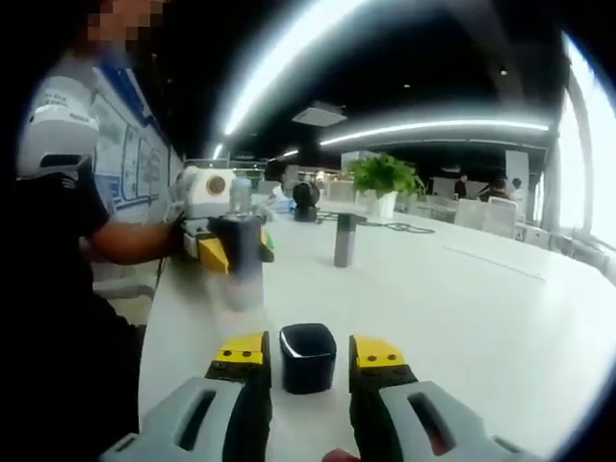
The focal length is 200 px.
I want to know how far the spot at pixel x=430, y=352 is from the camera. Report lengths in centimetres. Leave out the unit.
13
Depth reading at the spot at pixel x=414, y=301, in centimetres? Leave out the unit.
21
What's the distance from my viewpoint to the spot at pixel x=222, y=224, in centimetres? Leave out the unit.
16
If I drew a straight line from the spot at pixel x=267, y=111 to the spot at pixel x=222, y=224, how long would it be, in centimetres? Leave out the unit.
446
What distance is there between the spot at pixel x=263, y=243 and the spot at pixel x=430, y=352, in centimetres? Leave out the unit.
17
